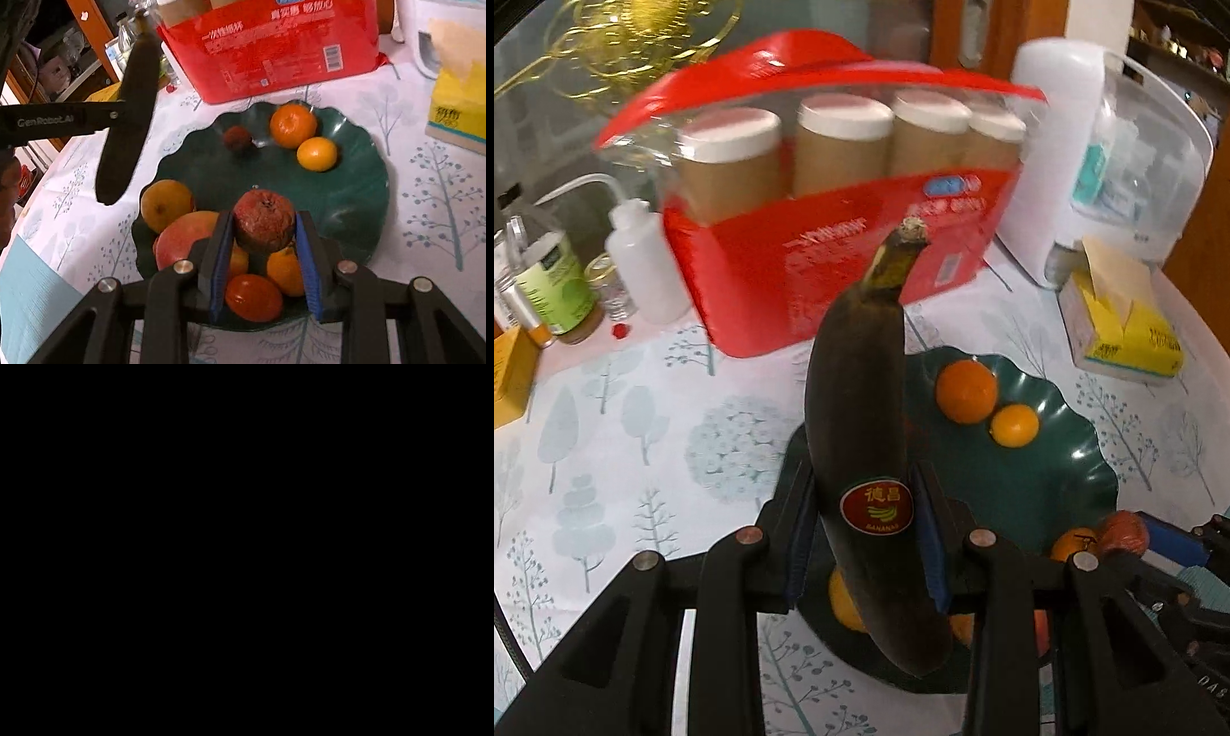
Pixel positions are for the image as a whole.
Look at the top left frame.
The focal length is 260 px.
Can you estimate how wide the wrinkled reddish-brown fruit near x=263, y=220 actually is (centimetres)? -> About 2.8 cm
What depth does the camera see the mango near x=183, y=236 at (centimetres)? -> About 15.2 cm
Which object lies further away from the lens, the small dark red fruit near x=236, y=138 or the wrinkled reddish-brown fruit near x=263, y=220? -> The small dark red fruit
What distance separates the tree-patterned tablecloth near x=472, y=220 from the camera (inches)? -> About 5.9 in
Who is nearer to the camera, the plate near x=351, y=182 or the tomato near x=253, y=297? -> The tomato
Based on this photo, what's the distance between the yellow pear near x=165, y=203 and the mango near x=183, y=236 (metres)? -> About 0.062 m
